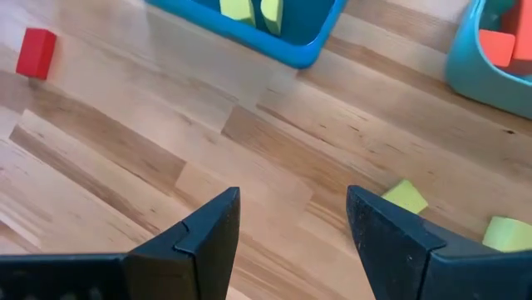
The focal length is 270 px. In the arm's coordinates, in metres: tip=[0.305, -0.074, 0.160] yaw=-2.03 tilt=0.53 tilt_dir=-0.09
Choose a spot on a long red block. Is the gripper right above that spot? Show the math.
Long red block: pixel (497, 42)
Going straight down, the gripper lands at: (316, 190)
Error right in the image ≈ 0.158 m
Error up in the image ≈ 0.127 m
Image right, in the arm's axes = (cos(yaw), sin(yaw)) = (cos(-2.03), sin(-2.03)) = (-0.443, -0.896)
Image up, in the arm's axes = (-sin(yaw), cos(yaw)) = (0.896, -0.443)
Move = error right × image right + error up × image up = 0.158 × (-0.443, -0.896) + 0.127 × (0.896, -0.443) = (0.044, -0.198) m
Target = tip + move = (0.305, -0.074) + (0.044, -0.198) = (0.349, -0.272) m
Distance to move = √(0.044² + (-0.198)²) = 0.203 m
Lined up (within 0.02 m)? 0.203 ≥ 0.02, so no
